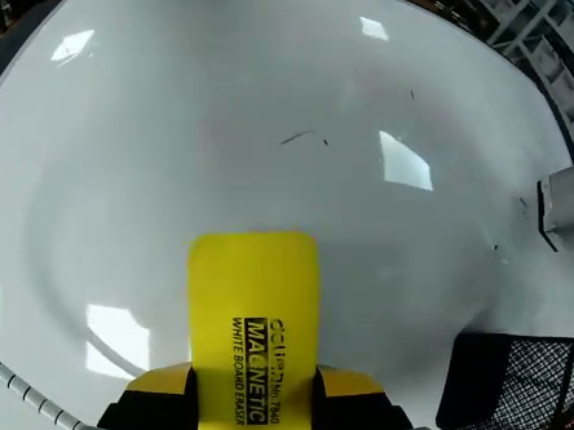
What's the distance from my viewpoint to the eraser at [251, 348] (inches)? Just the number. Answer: 3
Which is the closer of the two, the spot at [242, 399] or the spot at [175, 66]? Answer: spot at [242, 399]
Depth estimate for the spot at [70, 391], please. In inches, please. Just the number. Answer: 4
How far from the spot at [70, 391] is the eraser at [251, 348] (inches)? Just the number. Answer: 5
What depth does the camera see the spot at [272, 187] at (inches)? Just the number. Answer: 6
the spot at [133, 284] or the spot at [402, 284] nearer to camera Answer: spot at [133, 284]
